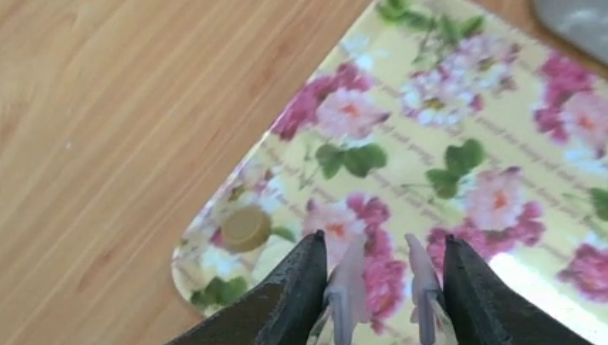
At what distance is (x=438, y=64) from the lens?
0.33 m

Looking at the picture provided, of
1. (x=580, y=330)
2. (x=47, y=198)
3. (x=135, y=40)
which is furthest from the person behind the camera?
(x=135, y=40)

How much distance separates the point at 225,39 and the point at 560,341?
30.3cm

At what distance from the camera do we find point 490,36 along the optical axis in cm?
32.9

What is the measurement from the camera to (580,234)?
294 mm

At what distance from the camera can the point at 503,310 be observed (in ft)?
0.31

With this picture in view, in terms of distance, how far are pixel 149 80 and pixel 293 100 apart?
8.7 centimetres

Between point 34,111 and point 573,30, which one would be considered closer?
point 573,30

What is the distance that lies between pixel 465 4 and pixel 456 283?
9.55 inches

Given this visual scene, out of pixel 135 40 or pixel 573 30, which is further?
pixel 135 40

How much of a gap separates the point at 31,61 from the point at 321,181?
0.18m

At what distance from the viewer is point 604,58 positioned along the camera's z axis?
320 mm

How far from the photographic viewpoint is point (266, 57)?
1.153ft

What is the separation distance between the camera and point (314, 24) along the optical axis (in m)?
0.35

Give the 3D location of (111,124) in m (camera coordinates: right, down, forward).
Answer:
(-0.102, -0.026, 0.350)

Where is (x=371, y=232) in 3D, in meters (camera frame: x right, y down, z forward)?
(0.035, 0.030, 0.309)

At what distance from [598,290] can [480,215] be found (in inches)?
2.69

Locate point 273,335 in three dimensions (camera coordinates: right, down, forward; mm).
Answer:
(-4, 23, 89)

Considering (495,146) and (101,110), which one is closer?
(495,146)

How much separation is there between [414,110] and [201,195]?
0.397ft

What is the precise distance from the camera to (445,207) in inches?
12.10

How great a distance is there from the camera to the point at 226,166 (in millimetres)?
334

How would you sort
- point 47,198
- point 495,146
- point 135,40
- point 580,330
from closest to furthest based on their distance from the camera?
point 580,330 → point 495,146 → point 47,198 → point 135,40
